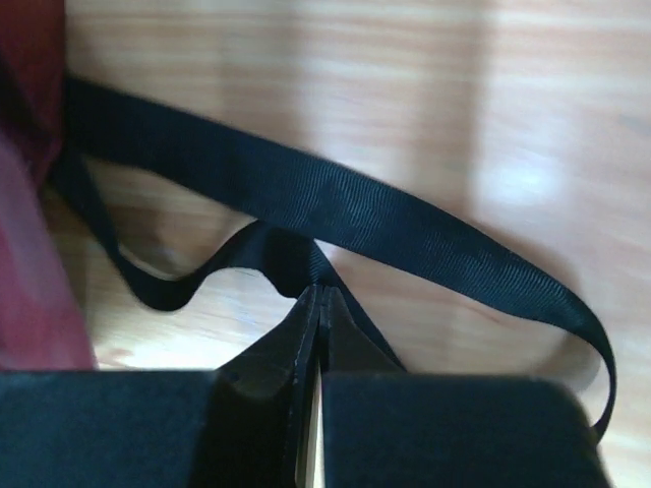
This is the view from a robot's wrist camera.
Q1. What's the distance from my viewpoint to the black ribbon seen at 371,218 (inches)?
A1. about 5.5 inches

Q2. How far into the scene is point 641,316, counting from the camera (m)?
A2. about 0.128 metres

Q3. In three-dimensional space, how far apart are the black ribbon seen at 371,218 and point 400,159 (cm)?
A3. about 2.1 centimetres

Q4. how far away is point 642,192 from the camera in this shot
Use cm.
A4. about 11.6 centimetres

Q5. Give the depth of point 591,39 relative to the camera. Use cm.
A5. about 10.7 centimetres

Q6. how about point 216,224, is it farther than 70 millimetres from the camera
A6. yes

